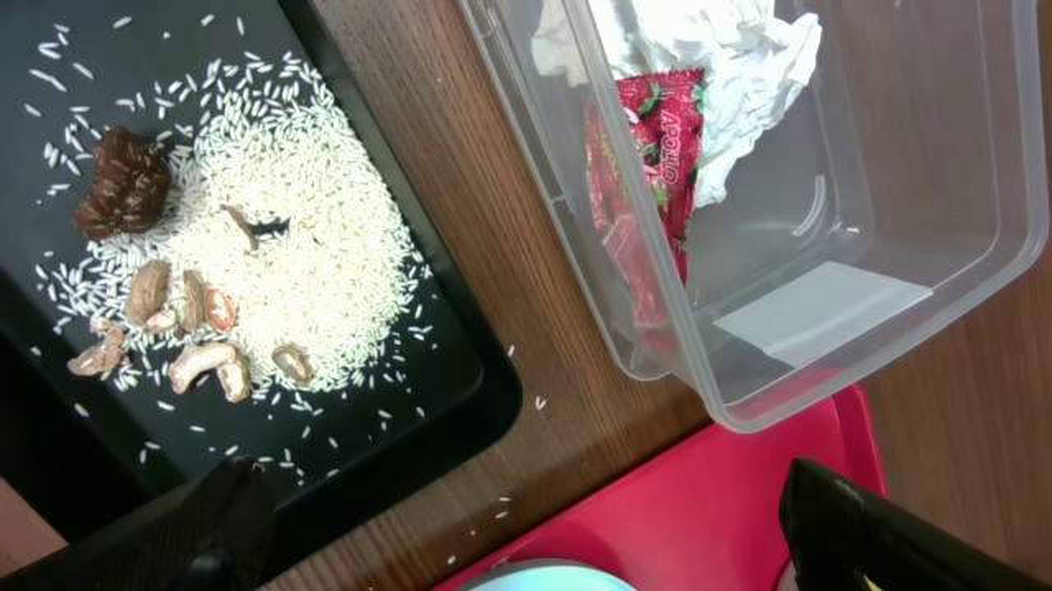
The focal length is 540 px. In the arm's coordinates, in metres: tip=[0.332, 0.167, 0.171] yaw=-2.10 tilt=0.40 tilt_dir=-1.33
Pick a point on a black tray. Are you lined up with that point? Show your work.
Black tray: at (462, 383)
Spot straight below the gripper: (419, 300)
Gap right in the picture ≈ 0.021 m
Gap up in the picture ≈ -0.046 m
Picture right, in the arm's axes = (cos(yaw), sin(yaw)) = (cos(-2.10), sin(-2.10)) = (-0.505, -0.863)
Picture up, in the arm's axes = (-sin(yaw), cos(yaw)) = (0.863, -0.505)
Move = gap right × picture right + gap up × picture up = 0.021 × (-0.505, -0.863) + (-0.046) × (0.863, -0.505) = (-0.050, 0.005) m
Target = tip + move = (0.332, 0.167) + (-0.050, 0.005) = (0.282, 0.172) m
Distance to move = √((-0.050)² + 0.005²) = 0.050 m
Lined up (within 0.02 m)? 0.050 ≥ 0.02, so no
